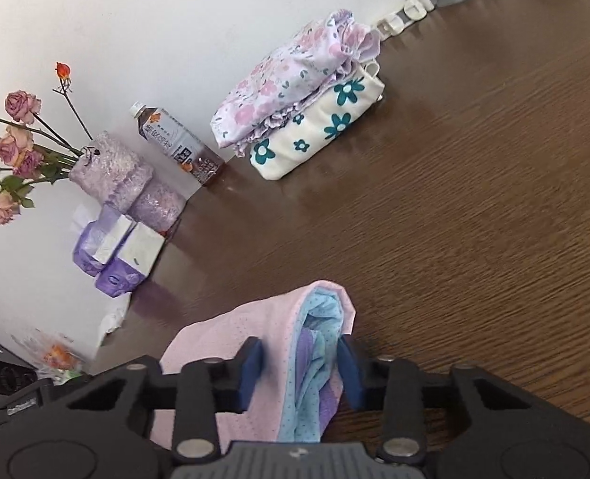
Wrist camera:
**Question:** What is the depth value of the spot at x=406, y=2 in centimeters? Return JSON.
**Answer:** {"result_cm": 41.8}

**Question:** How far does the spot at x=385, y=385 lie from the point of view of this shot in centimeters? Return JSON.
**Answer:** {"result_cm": 8.7}

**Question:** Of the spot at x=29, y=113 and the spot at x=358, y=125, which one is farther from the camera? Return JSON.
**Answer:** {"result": "spot at x=29, y=113"}

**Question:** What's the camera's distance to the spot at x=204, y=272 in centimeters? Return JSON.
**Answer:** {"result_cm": 38.6}

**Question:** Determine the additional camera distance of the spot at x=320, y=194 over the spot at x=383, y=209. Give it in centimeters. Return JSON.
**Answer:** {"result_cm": 7.5}

